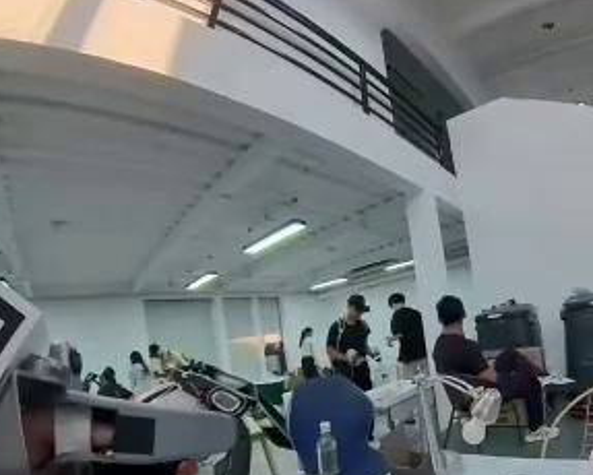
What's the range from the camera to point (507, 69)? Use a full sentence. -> The photo places point (507, 69) at a depth of 15.3 feet.
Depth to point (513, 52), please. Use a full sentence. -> From the viewpoint of this photo, point (513, 52) is 14.1 feet away.
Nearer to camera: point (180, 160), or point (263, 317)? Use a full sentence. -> For point (180, 160) versus point (263, 317), closer to the camera is point (180, 160).
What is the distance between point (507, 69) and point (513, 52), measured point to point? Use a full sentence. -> A string stretched from point (507, 69) to point (513, 52) would measure 1.4 feet.
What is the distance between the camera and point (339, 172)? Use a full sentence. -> By my estimate, point (339, 172) is 10.6 feet from the camera.
